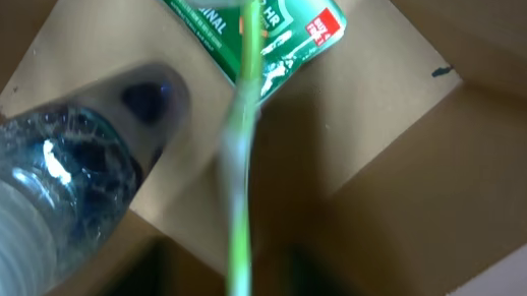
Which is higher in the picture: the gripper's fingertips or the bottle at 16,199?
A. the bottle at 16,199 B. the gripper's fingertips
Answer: A. the bottle at 16,199
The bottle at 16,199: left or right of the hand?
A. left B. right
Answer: A. left
